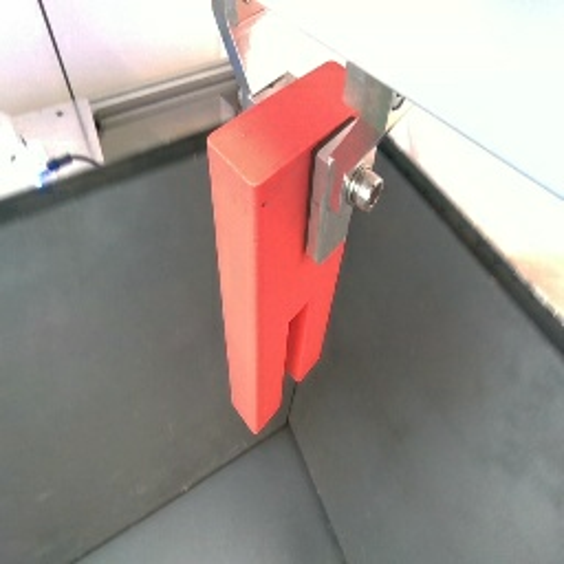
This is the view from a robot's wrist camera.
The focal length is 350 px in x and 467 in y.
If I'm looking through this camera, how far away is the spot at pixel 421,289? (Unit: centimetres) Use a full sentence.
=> From where the picture was taken, the spot at pixel 421,289 is about 28.4 centimetres away.
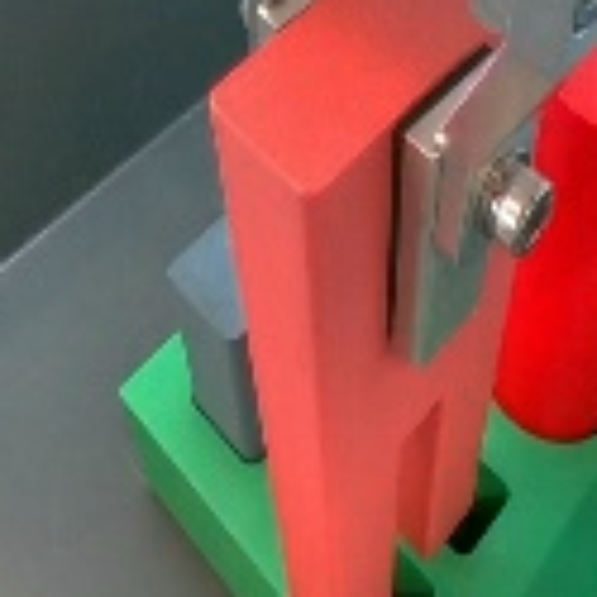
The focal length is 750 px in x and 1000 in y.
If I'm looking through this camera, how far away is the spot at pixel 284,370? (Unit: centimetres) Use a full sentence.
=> From where the picture was taken, the spot at pixel 284,370 is about 14.2 centimetres away.
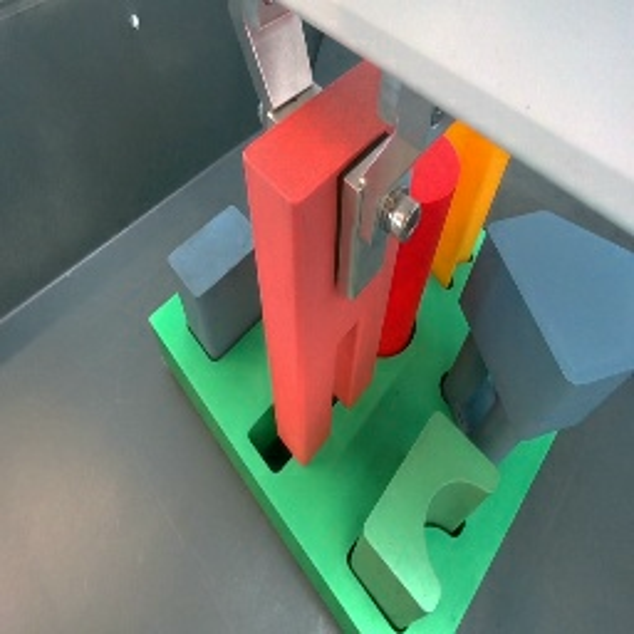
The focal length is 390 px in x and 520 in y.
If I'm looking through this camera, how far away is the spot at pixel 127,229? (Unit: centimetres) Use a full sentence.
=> From where the picture was taken, the spot at pixel 127,229 is about 37.0 centimetres away.
